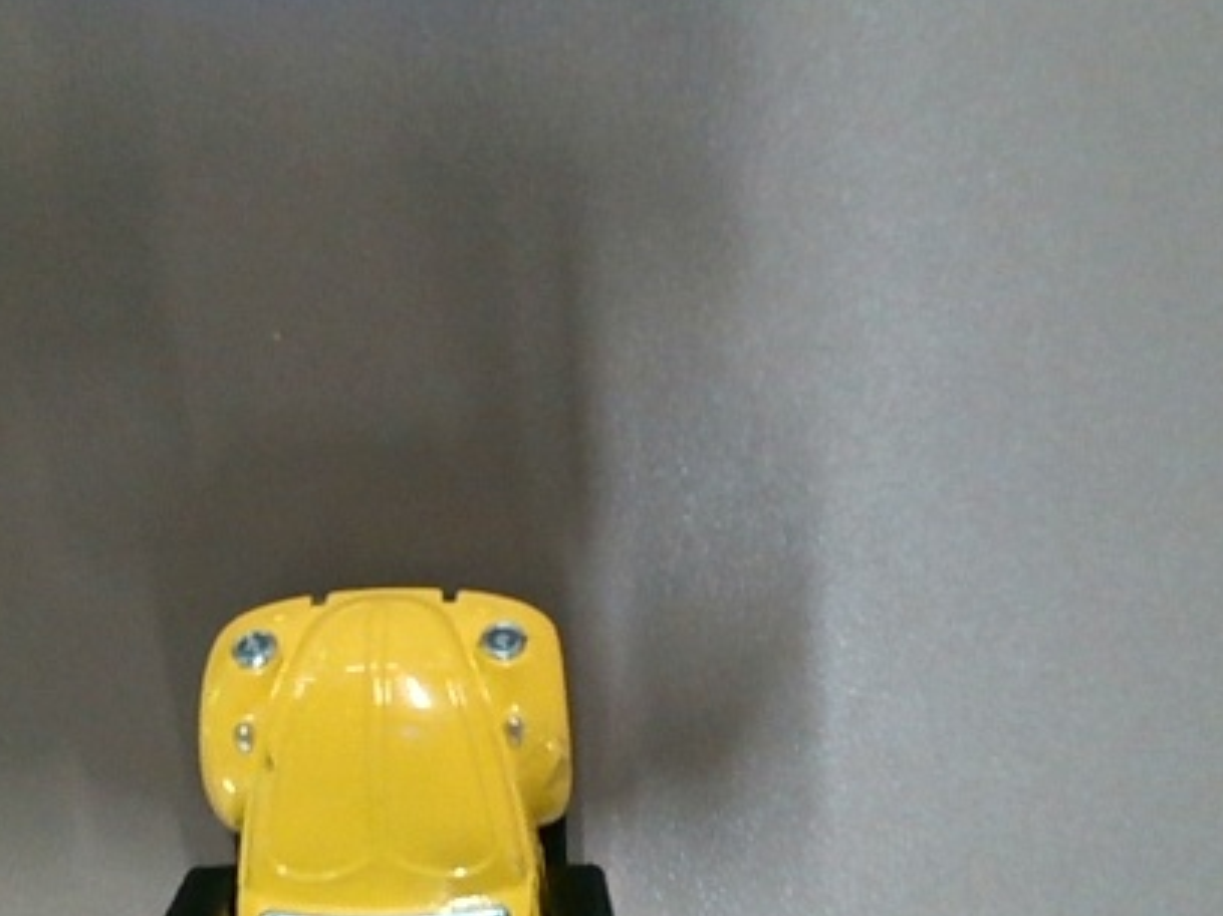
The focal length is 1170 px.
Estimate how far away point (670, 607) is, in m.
0.16
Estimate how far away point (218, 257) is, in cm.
15.1
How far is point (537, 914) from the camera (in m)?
0.14
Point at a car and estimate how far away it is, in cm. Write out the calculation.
Position in the image: (384, 724)
Edges: (236, 900), (540, 900)
Size in pixels = 540 − 236 = 304 px
True size ≈ 3.4 cm
Distance from the camera = focal length × true size / size in pixels = 1170 × 3.4 / 304 = 13.1 cm
